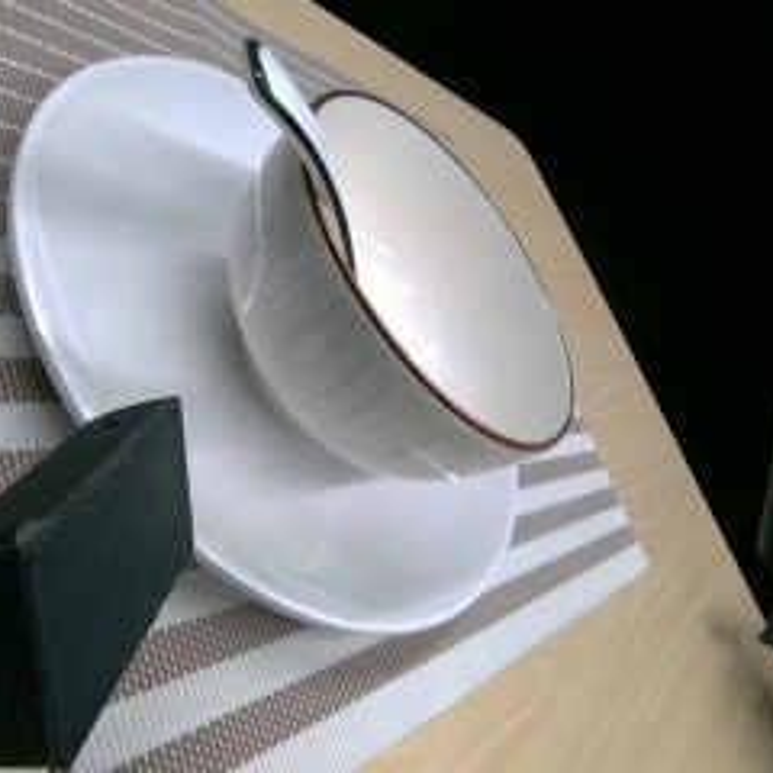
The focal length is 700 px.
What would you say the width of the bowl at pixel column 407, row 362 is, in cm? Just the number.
9.9
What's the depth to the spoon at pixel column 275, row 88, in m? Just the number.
0.135
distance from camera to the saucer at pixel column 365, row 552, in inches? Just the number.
8.2
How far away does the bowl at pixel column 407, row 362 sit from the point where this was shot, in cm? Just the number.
15.2
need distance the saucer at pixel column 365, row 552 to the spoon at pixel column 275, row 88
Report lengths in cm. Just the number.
13.0
